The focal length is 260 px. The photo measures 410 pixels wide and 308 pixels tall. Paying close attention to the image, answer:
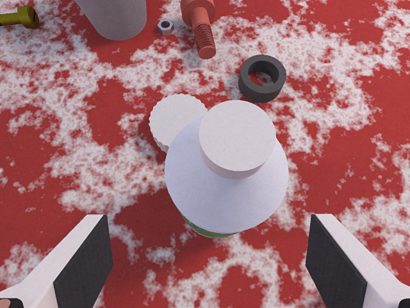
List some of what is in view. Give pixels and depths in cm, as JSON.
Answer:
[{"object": "cap", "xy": [173, 117], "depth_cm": 24.6}, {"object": "bolt", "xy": [200, 24], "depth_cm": 27.9}, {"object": "bottle", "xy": [229, 156], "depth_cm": 9.9}, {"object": "nut", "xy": [165, 24], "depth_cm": 30.9}]

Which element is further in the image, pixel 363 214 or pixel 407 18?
pixel 407 18

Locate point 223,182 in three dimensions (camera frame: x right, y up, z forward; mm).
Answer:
(8, -13, 115)

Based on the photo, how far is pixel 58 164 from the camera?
25.5 centimetres

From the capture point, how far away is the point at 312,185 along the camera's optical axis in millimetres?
251

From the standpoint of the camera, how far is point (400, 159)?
0.261 meters

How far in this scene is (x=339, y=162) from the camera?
0.850 feet

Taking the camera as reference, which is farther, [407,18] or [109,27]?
[407,18]

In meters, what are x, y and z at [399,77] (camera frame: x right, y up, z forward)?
(0.217, 0.086, 0.293)

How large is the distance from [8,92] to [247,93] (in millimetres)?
254

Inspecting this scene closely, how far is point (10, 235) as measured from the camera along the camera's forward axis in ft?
0.763

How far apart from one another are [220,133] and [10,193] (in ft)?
0.786

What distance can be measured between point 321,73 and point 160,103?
18.3 cm

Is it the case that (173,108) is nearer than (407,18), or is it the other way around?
(173,108)

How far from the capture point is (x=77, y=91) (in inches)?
11.09

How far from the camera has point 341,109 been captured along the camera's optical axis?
279mm

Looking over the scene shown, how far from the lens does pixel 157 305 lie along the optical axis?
0.216m

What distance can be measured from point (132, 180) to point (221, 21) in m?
0.214
